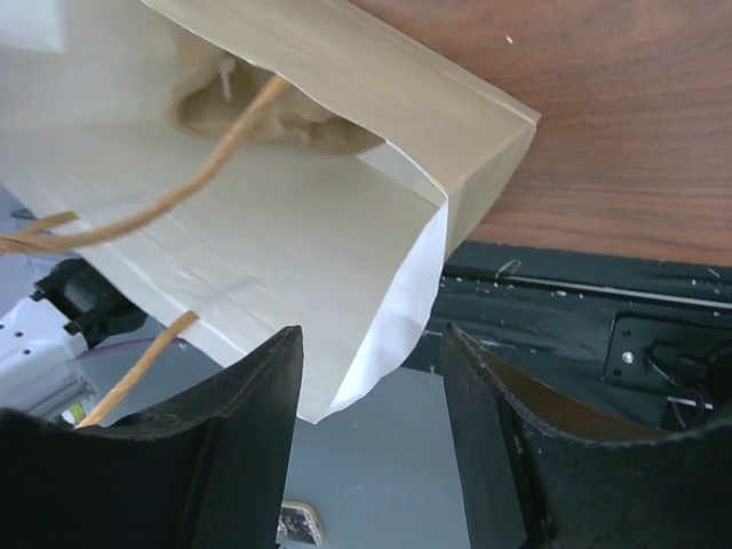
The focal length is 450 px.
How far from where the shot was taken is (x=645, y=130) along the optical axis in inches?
12.77

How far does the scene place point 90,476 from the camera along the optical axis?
4.5 cm

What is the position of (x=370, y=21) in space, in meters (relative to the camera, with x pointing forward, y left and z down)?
(0.357, 0.004, -0.209)

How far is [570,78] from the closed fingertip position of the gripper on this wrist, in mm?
287

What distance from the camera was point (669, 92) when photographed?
1.017 feet

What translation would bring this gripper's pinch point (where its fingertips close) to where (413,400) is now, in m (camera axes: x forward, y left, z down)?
(0.350, -0.044, 0.115)

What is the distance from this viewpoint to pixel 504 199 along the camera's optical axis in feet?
1.258

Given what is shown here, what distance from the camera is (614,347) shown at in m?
0.386

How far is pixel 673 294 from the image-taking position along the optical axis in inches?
14.18

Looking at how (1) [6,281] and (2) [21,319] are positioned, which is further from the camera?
(1) [6,281]

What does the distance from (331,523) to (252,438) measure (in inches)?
24.92

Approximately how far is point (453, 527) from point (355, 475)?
13.7 cm

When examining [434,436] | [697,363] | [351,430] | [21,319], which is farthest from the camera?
[351,430]

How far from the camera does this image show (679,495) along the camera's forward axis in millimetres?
39

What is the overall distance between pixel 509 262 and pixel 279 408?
1.074ft

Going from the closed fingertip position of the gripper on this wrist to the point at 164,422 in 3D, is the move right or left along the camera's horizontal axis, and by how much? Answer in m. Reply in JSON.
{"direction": "left", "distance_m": 0.033}

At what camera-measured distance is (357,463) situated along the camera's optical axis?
0.571 metres

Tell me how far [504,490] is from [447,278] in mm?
360

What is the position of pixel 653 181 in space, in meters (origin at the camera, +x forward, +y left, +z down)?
(0.335, -0.210, -0.076)

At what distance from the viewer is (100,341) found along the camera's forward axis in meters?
0.462

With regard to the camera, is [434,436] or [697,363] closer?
[697,363]

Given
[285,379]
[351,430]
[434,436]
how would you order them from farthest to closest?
[351,430] → [434,436] → [285,379]

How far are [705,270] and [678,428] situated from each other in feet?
0.457

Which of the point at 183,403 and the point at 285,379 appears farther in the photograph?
the point at 285,379

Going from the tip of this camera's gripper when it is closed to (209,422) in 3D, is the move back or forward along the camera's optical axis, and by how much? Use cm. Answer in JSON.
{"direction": "back", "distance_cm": 7.7}

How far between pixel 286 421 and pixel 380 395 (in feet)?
1.323

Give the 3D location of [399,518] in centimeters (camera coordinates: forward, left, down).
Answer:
(57.9, -3.2, 30.7)
